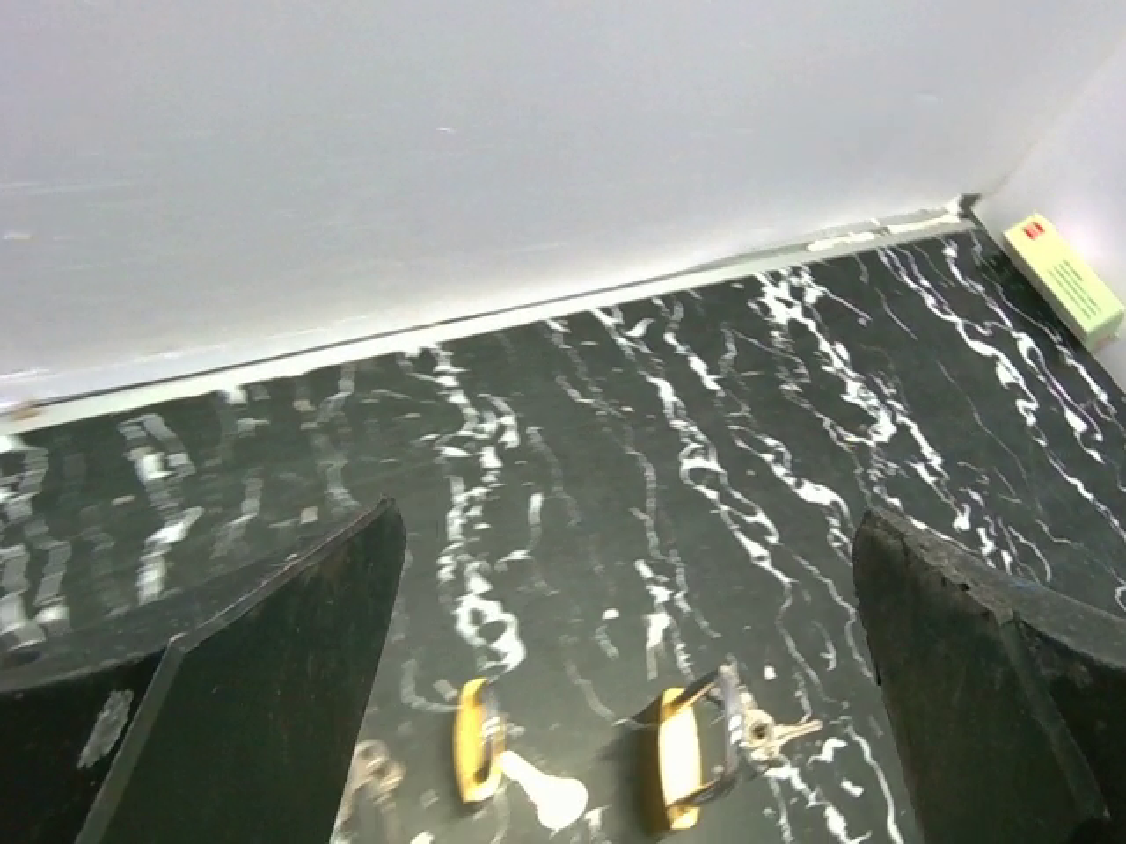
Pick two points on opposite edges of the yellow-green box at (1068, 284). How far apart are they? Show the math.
Real size ≈ 12.1 cm
Endpoints: (1016, 224), (1113, 336)
Size in the image = √((1113 − 1016)² + (336 − 224)²) = 148 px
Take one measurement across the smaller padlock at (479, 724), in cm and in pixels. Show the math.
Real size ≈ 5.3 cm
Endpoints: (479, 677), (479, 802)
Size in the image = 802 − 677 = 125 px
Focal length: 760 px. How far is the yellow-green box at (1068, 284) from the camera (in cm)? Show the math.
Depth = focal length × real size ÷ size in the image = 760 × 12.1 ÷ 148 = 62.1 cm
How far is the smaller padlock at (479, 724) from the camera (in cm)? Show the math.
Depth = focal length × real size ÷ size in the image = 760 × 5.3 ÷ 125 = 32.2 cm
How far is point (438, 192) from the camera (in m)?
0.413
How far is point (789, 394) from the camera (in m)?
0.515
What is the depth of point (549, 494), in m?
0.430
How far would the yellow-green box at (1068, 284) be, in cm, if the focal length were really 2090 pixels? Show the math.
Depth = focal length × real size ÷ size in the image = 2090 × 12.1 ÷ 148 = 170.9 cm
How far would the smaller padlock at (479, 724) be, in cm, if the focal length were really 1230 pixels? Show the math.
Depth = focal length × real size ÷ size in the image = 1230 × 5.3 ÷ 125 = 52.2 cm
